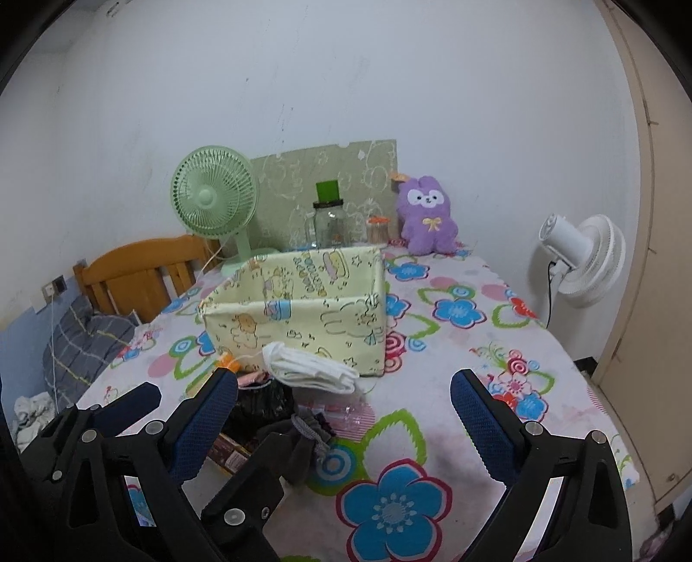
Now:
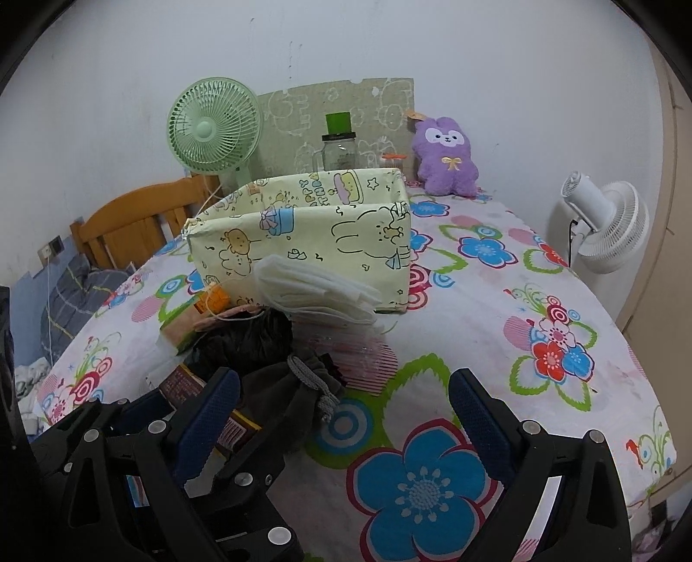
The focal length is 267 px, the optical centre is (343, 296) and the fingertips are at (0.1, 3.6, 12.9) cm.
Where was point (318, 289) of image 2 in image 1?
[311, 370]
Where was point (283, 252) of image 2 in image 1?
[283, 333]
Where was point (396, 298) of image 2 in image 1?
[374, 366]
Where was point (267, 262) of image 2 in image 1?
[273, 350]
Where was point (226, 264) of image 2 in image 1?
[236, 339]
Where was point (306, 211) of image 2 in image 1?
[300, 303]
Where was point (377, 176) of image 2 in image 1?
[360, 254]
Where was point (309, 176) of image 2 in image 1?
[302, 254]
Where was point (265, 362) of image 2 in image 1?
[274, 419]
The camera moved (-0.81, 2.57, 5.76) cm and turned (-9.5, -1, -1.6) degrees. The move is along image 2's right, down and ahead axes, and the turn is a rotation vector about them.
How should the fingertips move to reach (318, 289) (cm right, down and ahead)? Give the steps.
Match in image 1: (311, 370)
Lens distortion: too large to triangulate
Estimated depth ≈ 13.9 cm
Right of the camera = (x - centre x) × depth / focal length = (318 - 343) × 13.9 / 267 = -1.3 cm
Down from the camera = (y - centre y) × depth / focal length = (289 - 296) × 13.9 / 267 = -0.4 cm
From the fingertips = (right, down, depth) - fingertips = (-1.3, -0.4, 13.9) - (0.1, 3.6, 12.9) = (-1.4, -4.0, 1.0) cm
Between the fingers? no
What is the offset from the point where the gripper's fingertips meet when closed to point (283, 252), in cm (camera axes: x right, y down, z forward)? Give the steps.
Match in image 1: (283, 333)
Lens distortion: small
Without the rotation = (283, 333) rotated by (9.5, 1, 1.6) degrees = (288, 287)
Parallax in y = 287 - 252 = 35 px
Pixels from centre = 287 - 296 = -9 px
Depth = (focal length × move down - pixels from centre × move ahead) / parallax = (267 × 2.57 - (-9) × 5.76) / 35 = (686.19 - (-51.84)) / 35 = 738.03 / 35 = 21.1 cm
Right of the camera ≈ -4.9 cm
Down from the camera ≈ -3.5 cm
From the fingertips = (right, down, depth) - fingertips = (-4.9, -3.5, 21.1) - (0.1, 3.6, 12.9) = (-5.0, -7.1, 8.2) cm
Between the fingers? no
